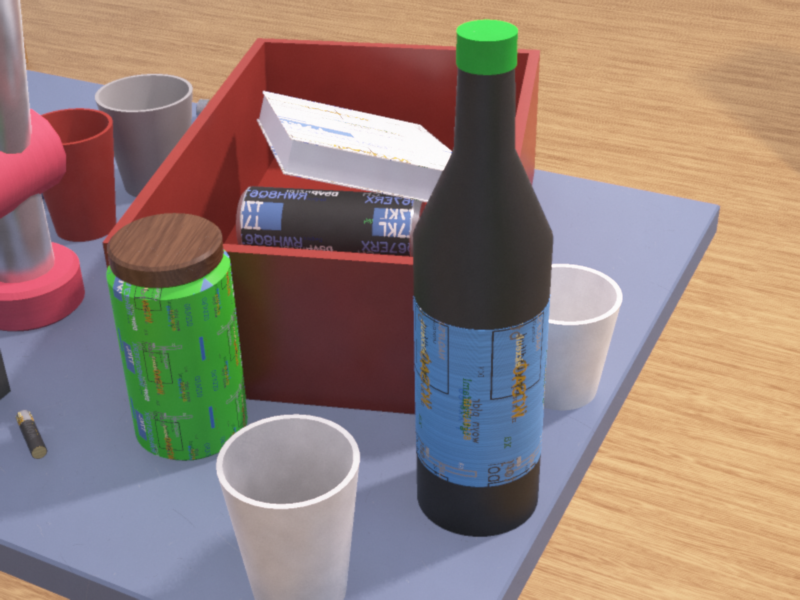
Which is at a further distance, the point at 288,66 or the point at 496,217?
the point at 288,66

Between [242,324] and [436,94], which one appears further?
[436,94]

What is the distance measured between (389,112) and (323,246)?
283 mm

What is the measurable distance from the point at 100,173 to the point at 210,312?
32.5cm

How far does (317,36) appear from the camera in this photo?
11.662 ft

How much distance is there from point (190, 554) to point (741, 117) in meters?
2.585

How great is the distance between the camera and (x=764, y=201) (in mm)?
2619

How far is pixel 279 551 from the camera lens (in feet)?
1.995

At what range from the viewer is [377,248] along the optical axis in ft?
2.757

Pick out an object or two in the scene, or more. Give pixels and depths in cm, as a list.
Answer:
- can (327, 220): 84.1 cm
- jar (177, 334): 70.6 cm

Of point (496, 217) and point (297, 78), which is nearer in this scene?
point (496, 217)

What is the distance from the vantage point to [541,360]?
25.81 inches

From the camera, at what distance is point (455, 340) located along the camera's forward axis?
62.9 centimetres

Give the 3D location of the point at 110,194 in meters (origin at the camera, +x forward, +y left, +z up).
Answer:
(1.006, 0.248, 0.090)

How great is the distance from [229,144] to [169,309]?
0.327 meters

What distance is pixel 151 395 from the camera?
73.3 cm

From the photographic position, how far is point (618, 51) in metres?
3.401

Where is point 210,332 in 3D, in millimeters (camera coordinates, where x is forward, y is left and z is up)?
(717, 116, -20)
